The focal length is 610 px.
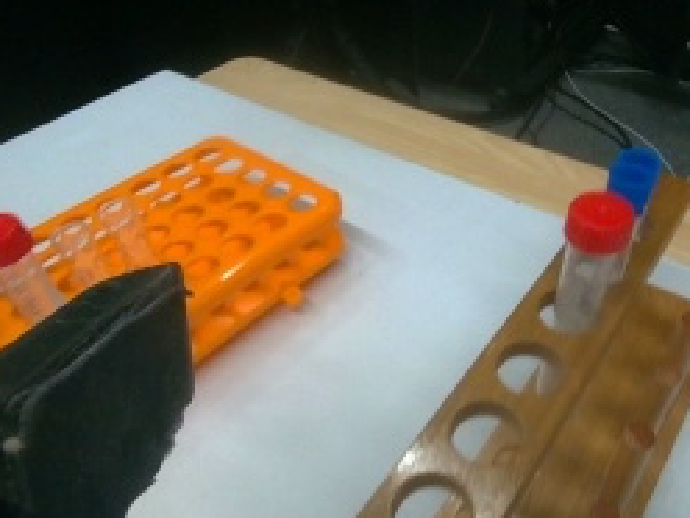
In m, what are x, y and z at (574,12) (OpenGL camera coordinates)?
(0.692, 0.743, -1.737)

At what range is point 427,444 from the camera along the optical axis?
0.182 meters

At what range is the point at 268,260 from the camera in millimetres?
323

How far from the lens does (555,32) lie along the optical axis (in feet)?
5.605

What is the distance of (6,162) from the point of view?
1.701 ft

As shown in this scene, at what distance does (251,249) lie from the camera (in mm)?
322

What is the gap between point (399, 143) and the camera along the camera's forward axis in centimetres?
51.2

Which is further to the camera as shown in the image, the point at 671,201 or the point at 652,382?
the point at 671,201

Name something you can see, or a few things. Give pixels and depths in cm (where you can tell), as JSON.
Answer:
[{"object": "red-capped tube", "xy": [596, 254], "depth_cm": 18.3}, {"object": "wooden rack", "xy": [502, 463]}]

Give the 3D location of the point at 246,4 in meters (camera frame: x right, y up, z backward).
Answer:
(-0.238, 0.632, -1.531)

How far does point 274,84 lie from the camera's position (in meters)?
0.621

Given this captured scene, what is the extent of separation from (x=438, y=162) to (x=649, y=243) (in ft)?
0.868

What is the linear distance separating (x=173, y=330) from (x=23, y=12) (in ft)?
3.846

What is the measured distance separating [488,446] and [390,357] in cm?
7.8

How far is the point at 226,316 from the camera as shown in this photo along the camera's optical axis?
327 mm

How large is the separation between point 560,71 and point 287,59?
2.755 feet

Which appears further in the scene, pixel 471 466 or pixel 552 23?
pixel 552 23

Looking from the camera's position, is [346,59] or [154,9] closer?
[154,9]
